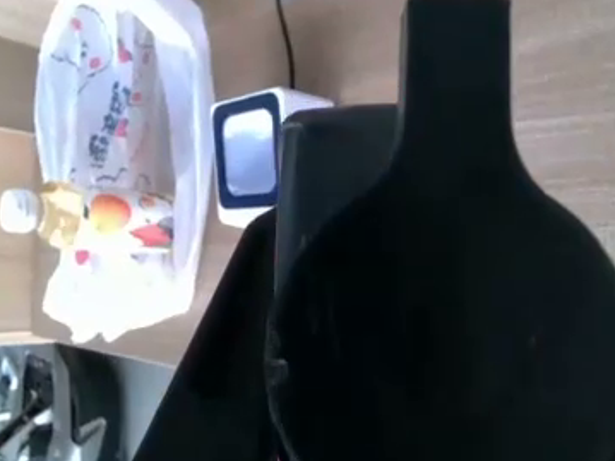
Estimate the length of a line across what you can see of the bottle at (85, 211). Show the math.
True size ≈ 5.7 cm
Edge pixels: (84, 248), (87, 190)
Apparent size = √((87 − 84)² + (248 − 190)²) = 58 px
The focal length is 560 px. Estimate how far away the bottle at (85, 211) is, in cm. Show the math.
Depth = focal length × true size ÷ apparent size = 560 × 5.7 ÷ 58 = 55.0 cm
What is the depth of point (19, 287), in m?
0.90
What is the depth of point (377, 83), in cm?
44.6
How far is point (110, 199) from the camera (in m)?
0.55
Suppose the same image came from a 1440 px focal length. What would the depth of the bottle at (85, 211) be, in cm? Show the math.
Depth = focal length × true size ÷ apparent size = 1440 × 5.7 ÷ 58 = 141.5 cm
